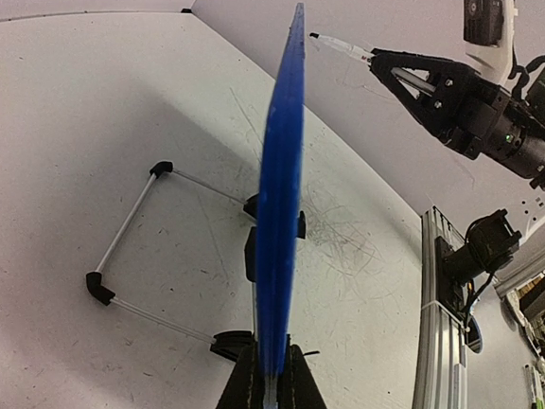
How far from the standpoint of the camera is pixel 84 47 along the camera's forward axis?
35.1 centimetres

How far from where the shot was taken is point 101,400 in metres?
0.155

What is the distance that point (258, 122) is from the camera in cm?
48.7

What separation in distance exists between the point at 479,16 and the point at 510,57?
0.043m

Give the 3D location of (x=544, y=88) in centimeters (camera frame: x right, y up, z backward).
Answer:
(24.2, 10.0, -20.1)

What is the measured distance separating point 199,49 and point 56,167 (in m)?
0.405

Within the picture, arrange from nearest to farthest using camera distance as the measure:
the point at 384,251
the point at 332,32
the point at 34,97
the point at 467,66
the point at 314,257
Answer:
the point at 467,66 < the point at 34,97 < the point at 314,257 < the point at 384,251 < the point at 332,32

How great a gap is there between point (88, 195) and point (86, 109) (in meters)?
0.115

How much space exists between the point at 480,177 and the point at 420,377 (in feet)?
1.508

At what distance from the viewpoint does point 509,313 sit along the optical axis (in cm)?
64.7

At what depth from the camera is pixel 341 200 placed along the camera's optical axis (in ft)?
1.583

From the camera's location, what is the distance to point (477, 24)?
19.5cm

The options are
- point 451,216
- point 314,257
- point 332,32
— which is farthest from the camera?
point 451,216

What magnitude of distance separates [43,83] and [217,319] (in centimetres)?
30.4

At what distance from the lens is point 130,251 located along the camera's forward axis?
0.774 feet

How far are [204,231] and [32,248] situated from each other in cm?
15.4

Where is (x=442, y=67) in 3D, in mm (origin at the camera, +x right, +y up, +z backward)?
(135, 107, -214)

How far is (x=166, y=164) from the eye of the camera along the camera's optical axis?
31.4cm

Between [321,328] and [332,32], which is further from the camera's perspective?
[332,32]

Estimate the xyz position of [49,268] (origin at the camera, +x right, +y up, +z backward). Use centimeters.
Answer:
(-15.6, -4.6, -18.5)

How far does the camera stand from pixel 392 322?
0.369 metres

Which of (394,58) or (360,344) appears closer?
(394,58)

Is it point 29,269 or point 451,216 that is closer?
point 29,269
